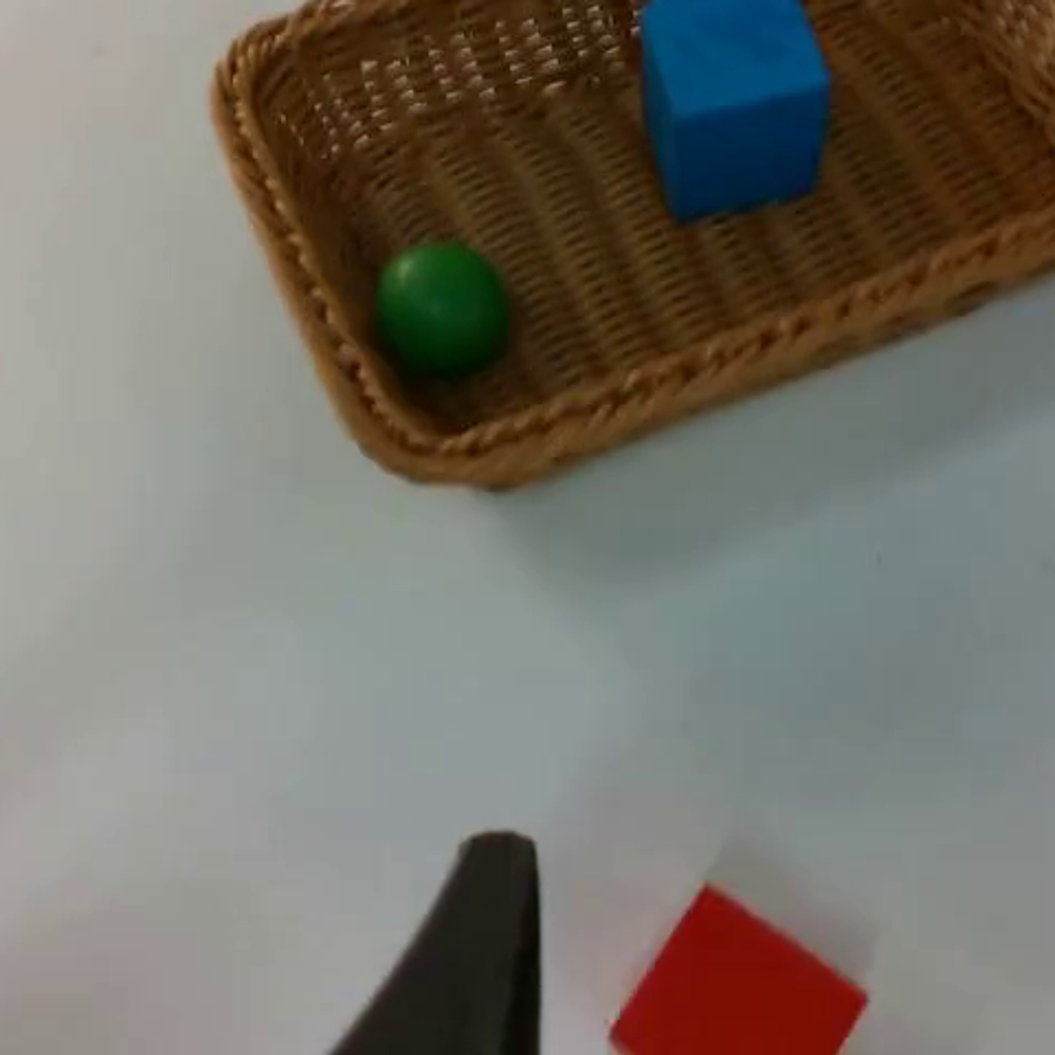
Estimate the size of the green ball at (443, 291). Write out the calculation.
True size ~ 4.2 cm
Edge pixels: (443, 242), (443, 376)
Size in pixels = 376 - 242 = 134 px
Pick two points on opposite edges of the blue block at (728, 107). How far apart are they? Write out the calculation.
True size ~ 6.4 cm
Edge pixels: (644, 111), (828, 104)
Size in pixels = sqrt((828 - 644)**2 + (111 - 104)**2) = 184 px
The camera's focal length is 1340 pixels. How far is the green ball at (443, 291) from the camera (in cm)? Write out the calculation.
Depth = focal length * true size / size in pixels = 1340 * 4.2 / 134 = 42.0 cm
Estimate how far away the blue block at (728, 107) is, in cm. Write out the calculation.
Depth = focal length * true size / size in pixels = 1340 * 6.4 / 184 = 46.6 cm
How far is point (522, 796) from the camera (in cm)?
40.9
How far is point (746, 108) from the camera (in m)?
0.428
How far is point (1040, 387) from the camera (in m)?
0.457
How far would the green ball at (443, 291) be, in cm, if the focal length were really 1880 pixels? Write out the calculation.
Depth = focal length * true size / size in pixels = 1880 * 4.2 / 134 = 58.9 cm
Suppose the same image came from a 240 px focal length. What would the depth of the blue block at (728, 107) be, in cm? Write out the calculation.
Depth = focal length * true size / size in pixels = 240 * 6.4 / 184 = 8.3 cm
